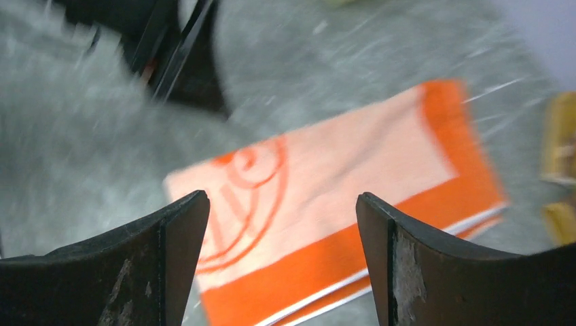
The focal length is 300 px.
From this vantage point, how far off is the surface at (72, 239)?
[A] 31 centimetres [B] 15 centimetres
A
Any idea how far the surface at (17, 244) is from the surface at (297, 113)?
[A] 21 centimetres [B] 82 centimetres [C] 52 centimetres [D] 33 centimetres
D
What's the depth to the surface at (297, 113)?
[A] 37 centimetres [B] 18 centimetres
A
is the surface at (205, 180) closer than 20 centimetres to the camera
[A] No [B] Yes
A
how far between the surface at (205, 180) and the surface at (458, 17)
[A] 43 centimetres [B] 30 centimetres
A
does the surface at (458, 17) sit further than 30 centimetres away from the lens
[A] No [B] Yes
B
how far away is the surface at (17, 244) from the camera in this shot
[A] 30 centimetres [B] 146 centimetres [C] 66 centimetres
A
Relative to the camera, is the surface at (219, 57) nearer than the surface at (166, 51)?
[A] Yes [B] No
B
